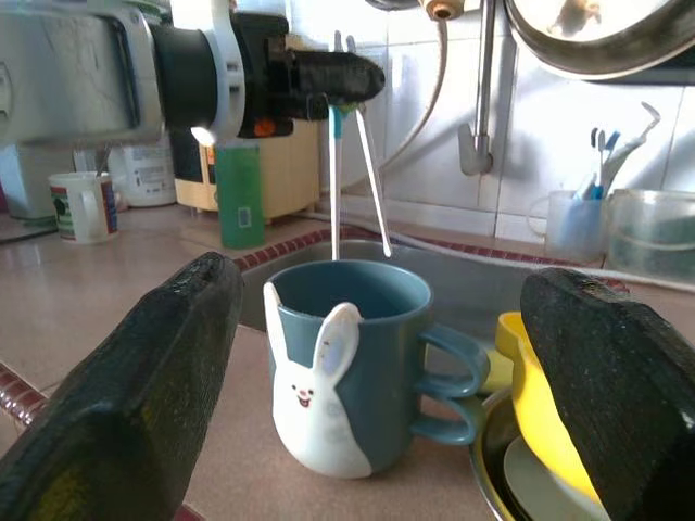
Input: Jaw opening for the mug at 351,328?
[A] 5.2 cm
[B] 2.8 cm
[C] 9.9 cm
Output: C
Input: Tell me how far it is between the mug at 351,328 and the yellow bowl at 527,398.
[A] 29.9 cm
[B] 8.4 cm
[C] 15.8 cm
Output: B
